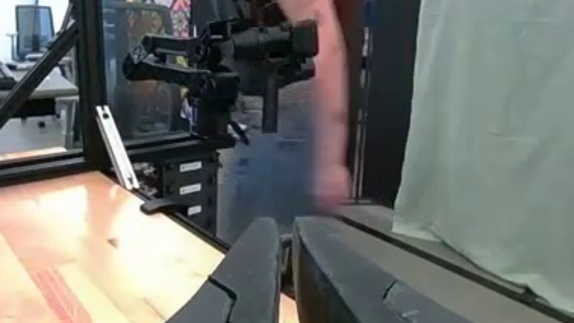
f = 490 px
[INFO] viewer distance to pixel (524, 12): 2.1 m.
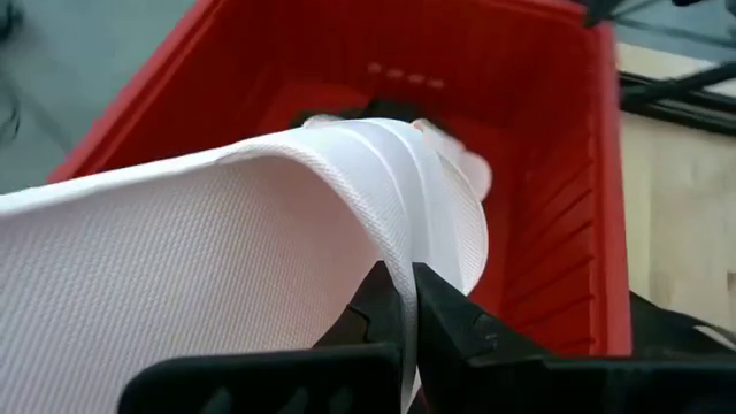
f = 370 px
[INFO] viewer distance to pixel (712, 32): 1.5 m.
